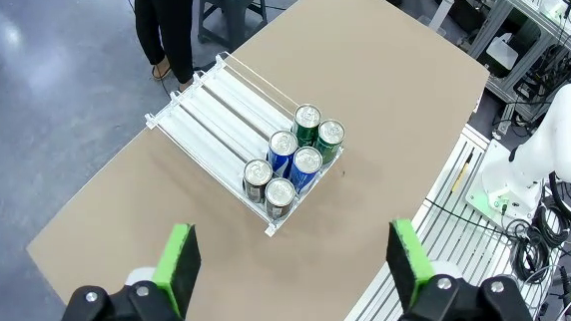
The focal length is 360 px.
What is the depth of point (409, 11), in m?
2.412
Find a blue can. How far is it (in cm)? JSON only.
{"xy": [306, 160], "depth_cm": 63.3}
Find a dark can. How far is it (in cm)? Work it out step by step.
Pixel: (258, 170)
Edges: (243, 175), (267, 184)
Size in pixels = √((267 − 243)² + (184 − 175)²) = 26 px
Physical size ≈ 4.4 cm
Depth = focal length × physical size / size in pixels = 360 × 4.4 / 26 = 60.9 cm
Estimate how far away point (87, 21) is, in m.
2.034
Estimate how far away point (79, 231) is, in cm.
64.1
